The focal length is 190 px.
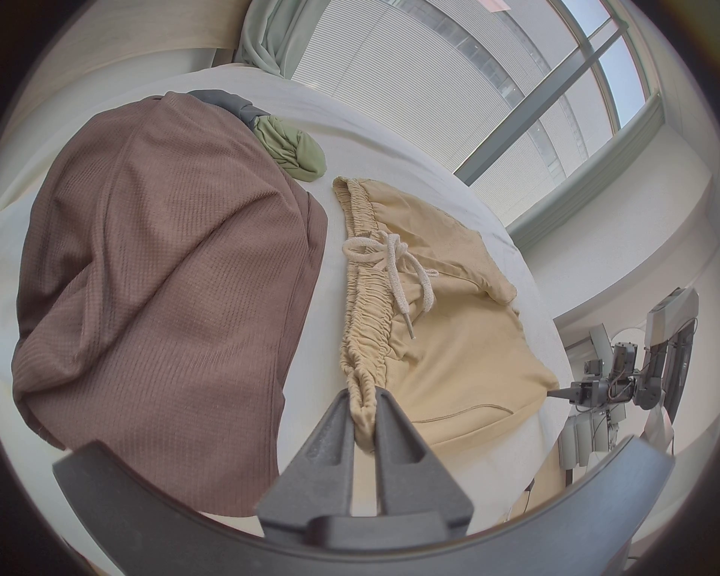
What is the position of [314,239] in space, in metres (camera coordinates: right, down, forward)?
(-0.046, -0.049, 0.188)

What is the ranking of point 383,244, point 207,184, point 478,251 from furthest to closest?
point 478,251, point 383,244, point 207,184

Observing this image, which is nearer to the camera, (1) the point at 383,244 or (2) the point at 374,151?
(1) the point at 383,244

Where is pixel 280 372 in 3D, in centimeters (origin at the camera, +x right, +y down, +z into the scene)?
(-5.3, 5.6, 11.8)

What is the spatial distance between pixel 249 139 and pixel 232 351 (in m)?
0.22

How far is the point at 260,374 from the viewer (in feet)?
0.33

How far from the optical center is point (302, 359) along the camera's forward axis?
0.14 m

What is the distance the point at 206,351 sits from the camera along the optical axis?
0.09 metres

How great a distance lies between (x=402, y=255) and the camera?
18.1cm

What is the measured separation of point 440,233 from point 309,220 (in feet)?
0.75

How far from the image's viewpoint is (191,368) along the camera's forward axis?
3.03 inches

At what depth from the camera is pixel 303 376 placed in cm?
13.1

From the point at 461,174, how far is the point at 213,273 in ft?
5.29

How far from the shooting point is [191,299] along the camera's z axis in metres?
0.09

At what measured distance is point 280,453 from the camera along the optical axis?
9.3cm

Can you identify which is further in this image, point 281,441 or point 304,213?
point 304,213

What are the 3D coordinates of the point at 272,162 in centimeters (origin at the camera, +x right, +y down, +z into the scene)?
(-9.7, -13.8, 18.0)

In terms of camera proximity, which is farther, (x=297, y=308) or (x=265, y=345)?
(x=297, y=308)

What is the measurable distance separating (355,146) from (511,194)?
1589 millimetres

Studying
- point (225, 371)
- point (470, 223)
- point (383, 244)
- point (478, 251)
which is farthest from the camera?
point (470, 223)

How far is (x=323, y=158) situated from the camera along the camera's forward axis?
25.0cm

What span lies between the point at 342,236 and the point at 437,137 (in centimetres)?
133.5

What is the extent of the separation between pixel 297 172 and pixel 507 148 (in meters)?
1.53
